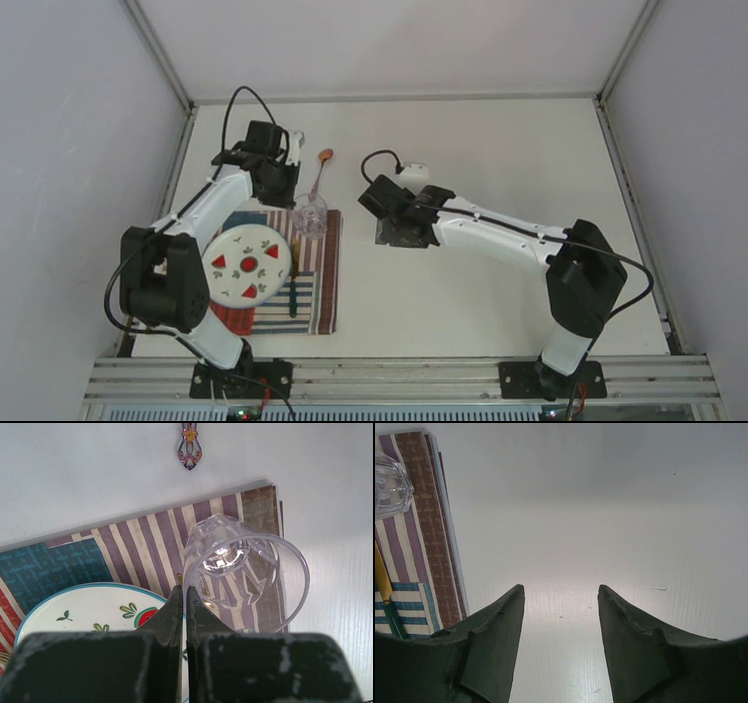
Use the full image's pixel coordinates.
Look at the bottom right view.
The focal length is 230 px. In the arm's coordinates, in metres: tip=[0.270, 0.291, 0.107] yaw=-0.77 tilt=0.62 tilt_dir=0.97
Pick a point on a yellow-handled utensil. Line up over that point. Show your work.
Yellow-handled utensil: pixel (381, 580)
Spot straight below the gripper: (572, 552)
Gap right in the image ≈ -0.230 m
Gap up in the image ≈ -0.039 m
Image right, in the arm's axes = (cos(yaw), sin(yaw)) = (cos(-0.77), sin(-0.77)) = (0.718, -0.696)
Image up, in the arm's axes = (-sin(yaw), cos(yaw)) = (0.696, 0.718)
Move = gap right × image right + gap up × image up = -0.230 × (0.718, -0.696) + (-0.039) × (0.696, 0.718) = (-0.192, 0.132) m
New position = tip + move = (0.270, 0.291) + (-0.192, 0.132) = (0.078, 0.423) m
Length of the move = √((-0.192)² + 0.132²) = 0.233 m
Lined up to begin with (within 0.02 m)? 0.233 ≥ 0.02, so no
